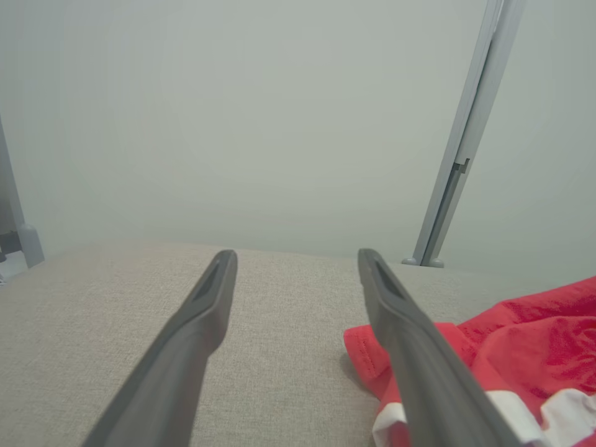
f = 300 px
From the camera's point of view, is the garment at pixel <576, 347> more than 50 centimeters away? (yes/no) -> No.
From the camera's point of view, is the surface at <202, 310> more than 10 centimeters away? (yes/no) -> No.
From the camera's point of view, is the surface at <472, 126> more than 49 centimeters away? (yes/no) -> Yes.
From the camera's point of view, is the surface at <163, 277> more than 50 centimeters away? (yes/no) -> No.
